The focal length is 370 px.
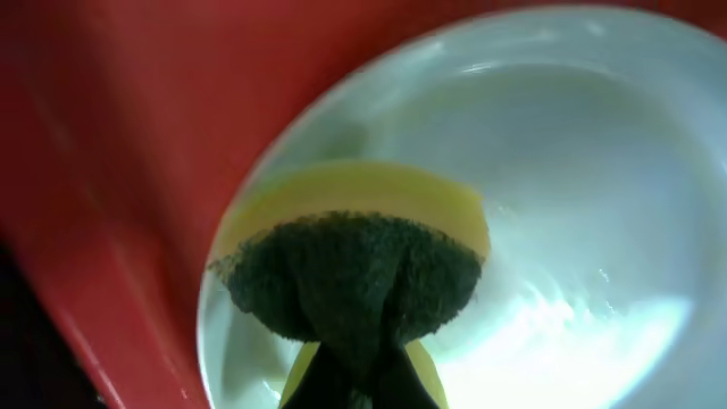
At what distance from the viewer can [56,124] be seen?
0.098 meters

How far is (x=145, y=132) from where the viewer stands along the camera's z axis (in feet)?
0.332

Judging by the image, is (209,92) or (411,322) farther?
(209,92)

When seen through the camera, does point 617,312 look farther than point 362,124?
Yes

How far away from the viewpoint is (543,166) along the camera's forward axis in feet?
0.345

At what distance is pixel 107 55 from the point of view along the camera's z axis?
9.4 centimetres

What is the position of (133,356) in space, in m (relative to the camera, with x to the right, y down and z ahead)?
(-0.078, 0.051, 0.123)

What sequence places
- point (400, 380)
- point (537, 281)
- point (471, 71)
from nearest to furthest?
point (400, 380) → point (471, 71) → point (537, 281)

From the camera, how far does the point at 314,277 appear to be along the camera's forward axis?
0.074m

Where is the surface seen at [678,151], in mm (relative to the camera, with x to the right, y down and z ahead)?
(94, -16, 109)

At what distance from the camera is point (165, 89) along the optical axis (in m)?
0.098

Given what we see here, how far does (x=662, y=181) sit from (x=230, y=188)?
130 mm

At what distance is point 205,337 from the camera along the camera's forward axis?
0.386 ft

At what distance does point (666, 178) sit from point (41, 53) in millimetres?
177

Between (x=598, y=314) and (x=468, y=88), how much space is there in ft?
0.295

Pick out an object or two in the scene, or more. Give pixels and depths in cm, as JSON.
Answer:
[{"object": "yellow sponge", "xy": [353, 267], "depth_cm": 7.3}]

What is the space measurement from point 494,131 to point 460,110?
1.1cm

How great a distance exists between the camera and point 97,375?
0.406ft
